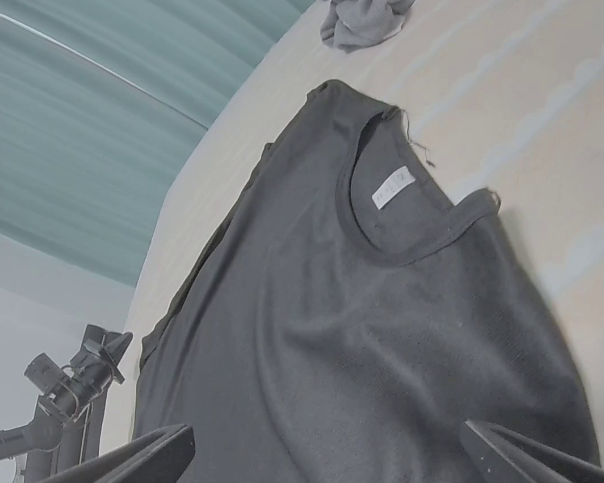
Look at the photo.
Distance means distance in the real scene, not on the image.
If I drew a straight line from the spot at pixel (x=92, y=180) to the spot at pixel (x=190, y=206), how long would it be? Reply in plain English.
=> That's roughly 152.2 centimeters.
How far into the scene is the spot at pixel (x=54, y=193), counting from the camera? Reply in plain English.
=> Roughly 174.3 centimeters.
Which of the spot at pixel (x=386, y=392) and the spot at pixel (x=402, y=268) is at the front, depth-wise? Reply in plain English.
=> The spot at pixel (x=386, y=392) is nearer.
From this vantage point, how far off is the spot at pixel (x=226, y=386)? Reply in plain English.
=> 24.8 centimeters or so.
